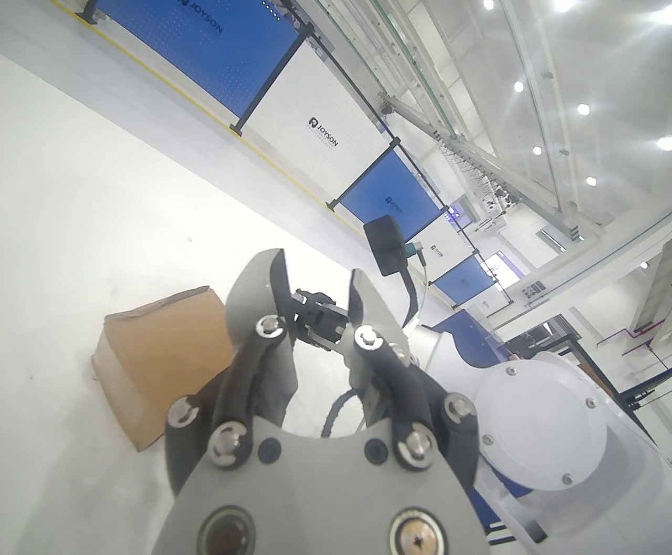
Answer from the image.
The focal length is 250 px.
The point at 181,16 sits 1.87 m from the camera.
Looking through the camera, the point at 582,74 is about 3.11 m away.
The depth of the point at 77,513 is 0.14 m.
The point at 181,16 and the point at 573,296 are 7.01 m apart.
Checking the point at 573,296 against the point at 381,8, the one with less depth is the point at 381,8.
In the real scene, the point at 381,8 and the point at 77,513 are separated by 5.64 m, point to point.
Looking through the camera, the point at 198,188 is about 0.45 m away.
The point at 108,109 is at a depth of 1.41 m.
